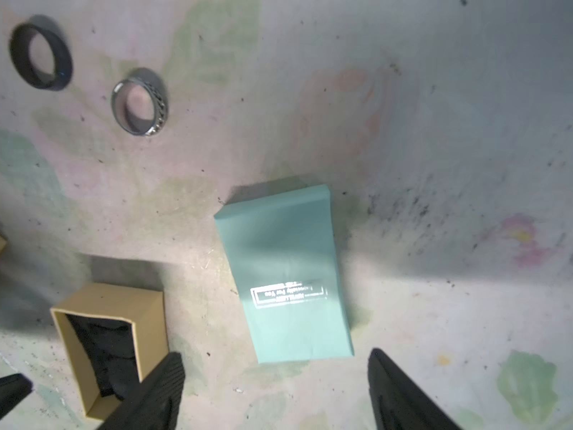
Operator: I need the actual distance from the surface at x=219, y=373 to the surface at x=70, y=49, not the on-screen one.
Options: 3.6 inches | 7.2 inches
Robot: 7.2 inches
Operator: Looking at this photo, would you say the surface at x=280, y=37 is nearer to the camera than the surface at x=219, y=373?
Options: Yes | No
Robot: Yes
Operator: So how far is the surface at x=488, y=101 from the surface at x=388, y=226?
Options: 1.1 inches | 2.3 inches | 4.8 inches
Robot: 2.3 inches
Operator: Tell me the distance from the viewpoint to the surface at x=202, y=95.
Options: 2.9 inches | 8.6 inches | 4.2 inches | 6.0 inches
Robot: 4.2 inches
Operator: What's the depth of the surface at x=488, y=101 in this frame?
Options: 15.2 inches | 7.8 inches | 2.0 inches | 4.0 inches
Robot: 4.0 inches
